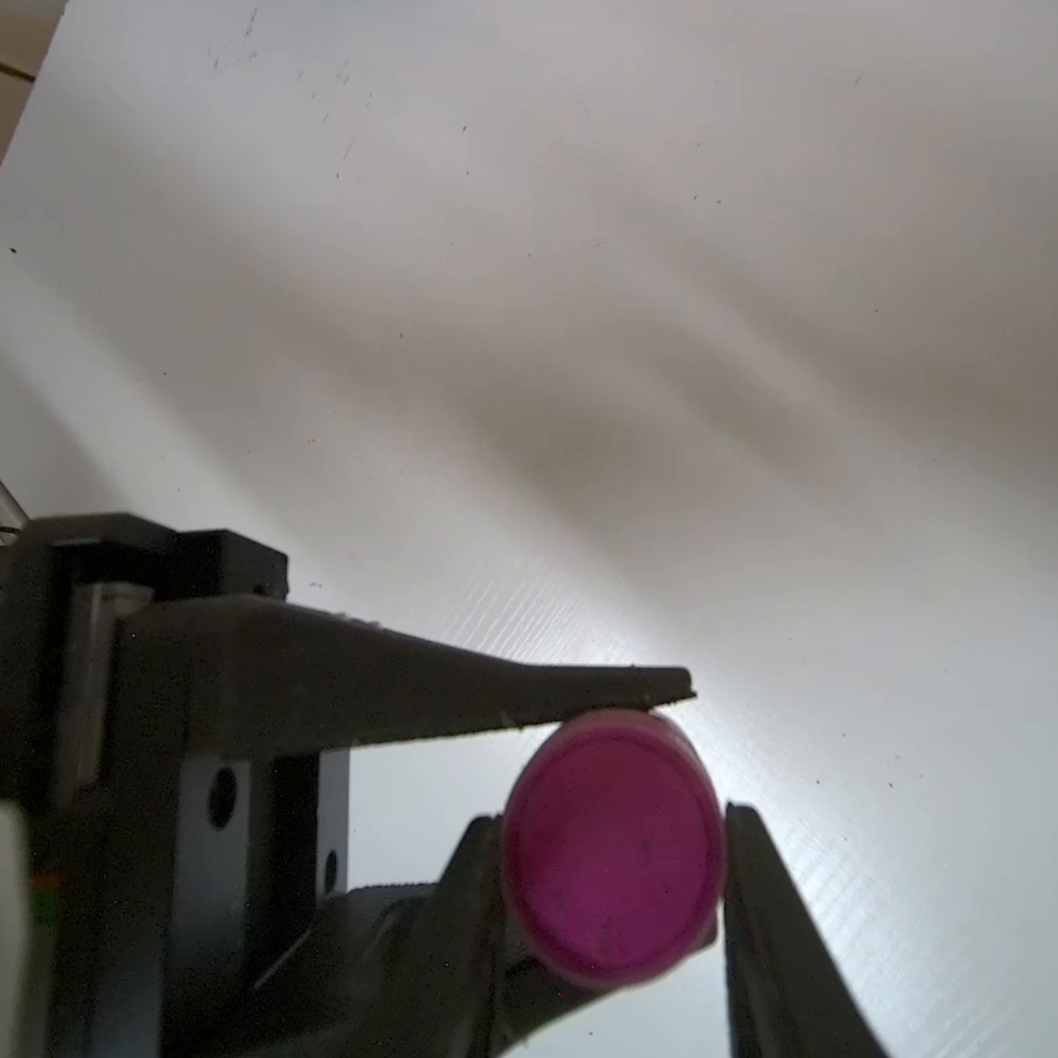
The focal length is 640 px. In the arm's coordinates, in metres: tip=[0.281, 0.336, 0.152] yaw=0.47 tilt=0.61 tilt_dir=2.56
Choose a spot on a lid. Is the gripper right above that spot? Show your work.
Lid: at (613, 847)
Spot straight below the gripper: (602, 861)
Offset right in the image ~ 0.005 m
Offset up in the image ~ 0.007 m
Image right, in the arm's axes = (cos(yaw), sin(yaw)) = (cos(0.47), sin(0.47)) = (0.892, 0.453)
Image up, in the arm's axes = (-sin(yaw), cos(yaw)) = (-0.453, 0.892)
Move = offset right * image right + offset up * image up = 0.005 * (0.892, 0.453) + 0.007 * (-0.453, 0.892) = (0.001, 0.009) m
Goal = tip + move = (0.281, 0.336) + (0.001, 0.009) = (0.282, 0.345) m
Distance to move = sqrt(0.001**2 + 0.009**2) = 0.009 m
Lined up (within 0.02 m)? 0.009 < 0.02, so yes
